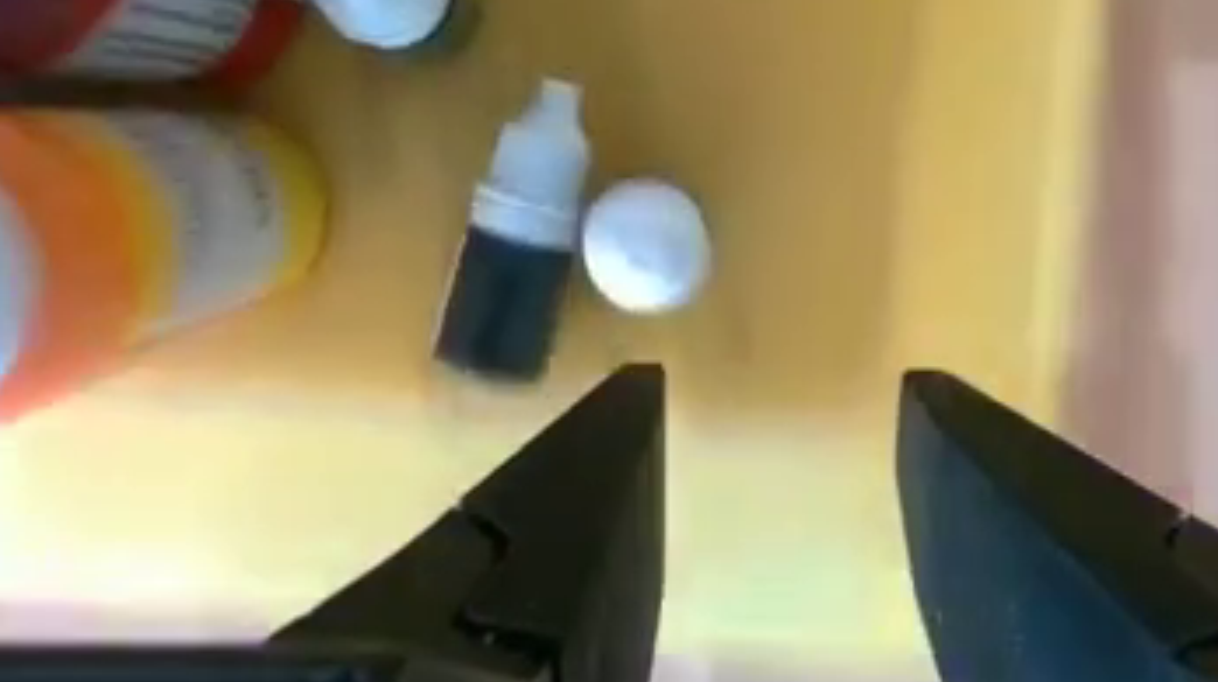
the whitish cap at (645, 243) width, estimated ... 18 millimetres
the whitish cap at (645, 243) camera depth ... 168 millimetres
